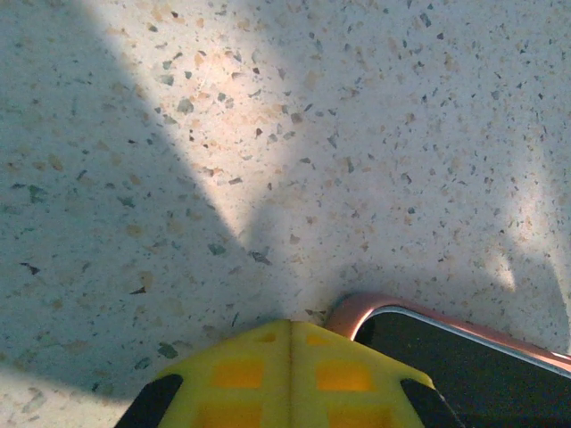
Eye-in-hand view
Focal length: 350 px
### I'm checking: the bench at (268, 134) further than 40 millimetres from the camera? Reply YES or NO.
YES

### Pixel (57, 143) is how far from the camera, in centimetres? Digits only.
7.2

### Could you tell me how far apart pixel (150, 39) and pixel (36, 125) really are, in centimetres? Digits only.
3.1

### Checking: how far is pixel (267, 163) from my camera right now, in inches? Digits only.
3.6

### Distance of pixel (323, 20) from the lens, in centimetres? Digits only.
9.6

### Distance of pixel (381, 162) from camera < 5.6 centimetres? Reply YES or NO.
NO

